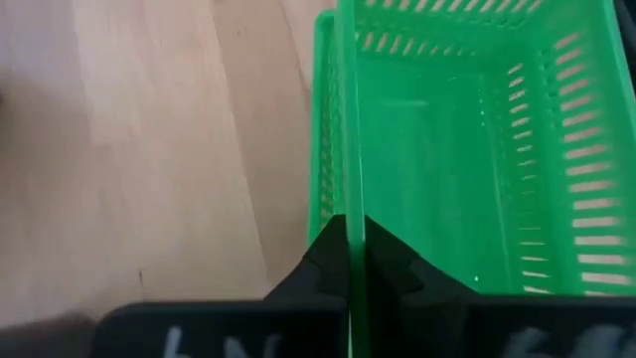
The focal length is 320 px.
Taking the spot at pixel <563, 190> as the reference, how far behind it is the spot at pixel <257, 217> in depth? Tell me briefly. by 42 mm
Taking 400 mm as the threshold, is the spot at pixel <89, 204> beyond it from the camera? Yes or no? No
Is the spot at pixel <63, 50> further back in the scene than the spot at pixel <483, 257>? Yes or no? Yes
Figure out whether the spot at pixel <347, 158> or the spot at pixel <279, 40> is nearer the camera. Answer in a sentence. The spot at pixel <347, 158> is the nearer one.
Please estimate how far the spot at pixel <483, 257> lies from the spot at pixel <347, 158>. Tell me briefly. Estimated: 129 mm.
